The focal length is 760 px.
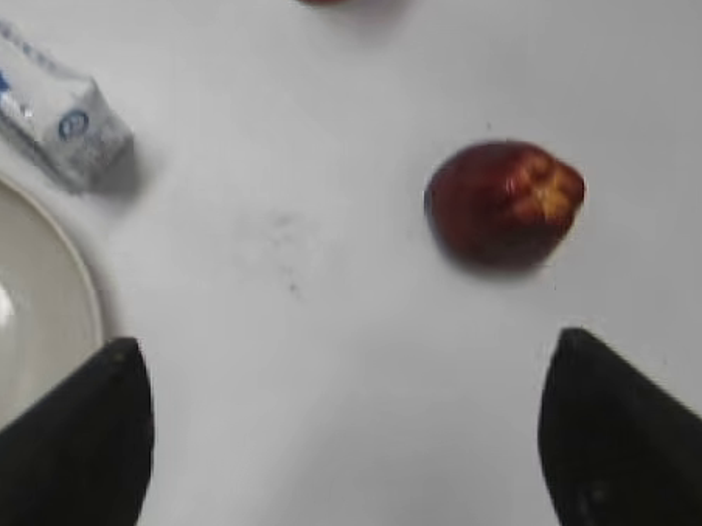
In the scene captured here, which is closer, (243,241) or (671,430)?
(671,430)

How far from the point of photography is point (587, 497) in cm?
10.5

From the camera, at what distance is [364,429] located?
38.5 cm

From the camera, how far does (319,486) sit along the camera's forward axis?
14.97 inches

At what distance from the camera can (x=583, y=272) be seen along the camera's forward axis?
40.7cm

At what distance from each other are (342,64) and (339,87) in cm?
1.3

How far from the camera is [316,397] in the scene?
38.3 cm

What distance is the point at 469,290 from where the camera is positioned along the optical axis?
39.7 centimetres

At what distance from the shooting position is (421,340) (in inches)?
15.43

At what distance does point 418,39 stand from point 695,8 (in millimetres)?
161

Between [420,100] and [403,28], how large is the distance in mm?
40

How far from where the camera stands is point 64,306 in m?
0.36

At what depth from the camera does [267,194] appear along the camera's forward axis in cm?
38.9

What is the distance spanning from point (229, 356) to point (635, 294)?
0.714 feet

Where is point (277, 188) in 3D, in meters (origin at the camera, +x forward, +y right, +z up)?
(0.390, -0.038, 0.038)

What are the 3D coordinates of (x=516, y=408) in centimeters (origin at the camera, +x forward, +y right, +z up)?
(39.6, 8.5, -7.5)

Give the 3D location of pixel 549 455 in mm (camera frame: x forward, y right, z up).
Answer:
(120, 31, -30)

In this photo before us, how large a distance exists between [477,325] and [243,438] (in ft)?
0.43

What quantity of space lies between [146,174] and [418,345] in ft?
0.53

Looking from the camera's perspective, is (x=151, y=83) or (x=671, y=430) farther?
(x=151, y=83)
